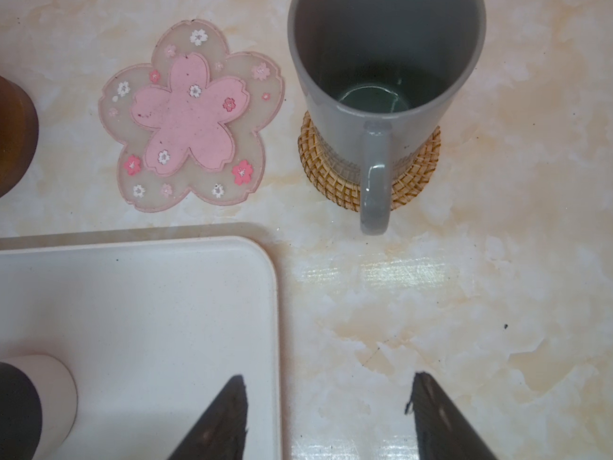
Input: the depth at the brown coaster at <4, 151>?
Output: ~27.0 cm
Input: Given point <564, 12> and point <48, 98>, return the one farther from the camera.
Output: point <48, 98>
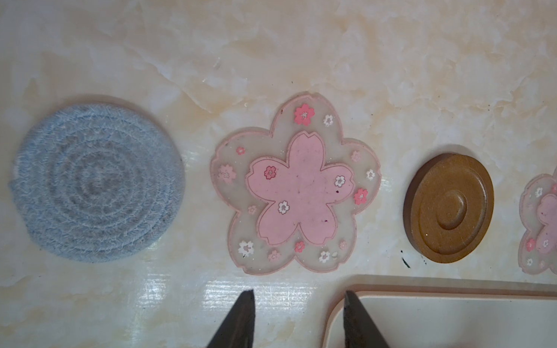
Input: the depth at the grey coaster at <99, 184>?
Output: ~19.2 cm
Input: Given point <506, 140> and point <327, 147>, return the one farther from the camera.
Output: point <506, 140>
